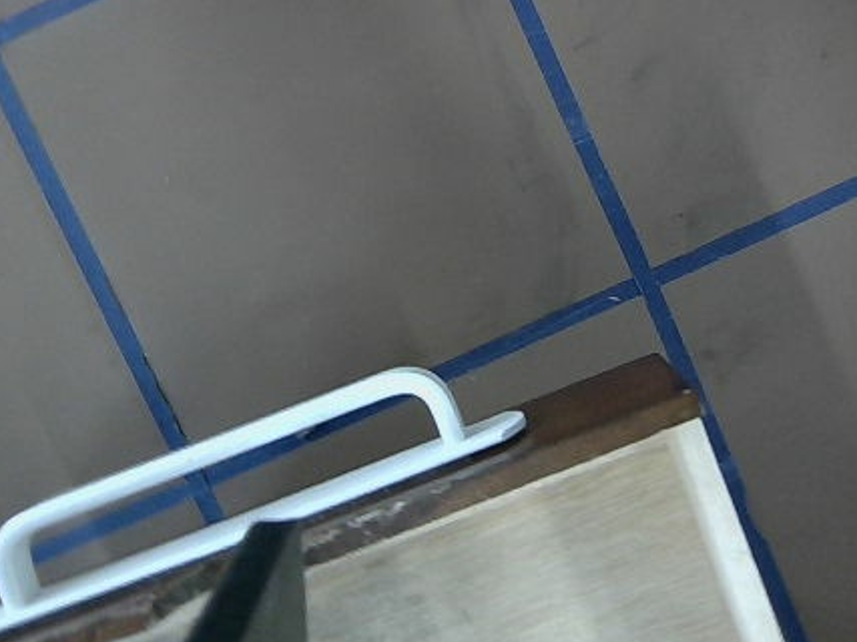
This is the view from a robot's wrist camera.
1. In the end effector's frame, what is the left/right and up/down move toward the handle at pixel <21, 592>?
Shift 6.8 in left and 3.4 in down.
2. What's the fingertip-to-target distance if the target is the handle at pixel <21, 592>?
It measures 9.4 in.
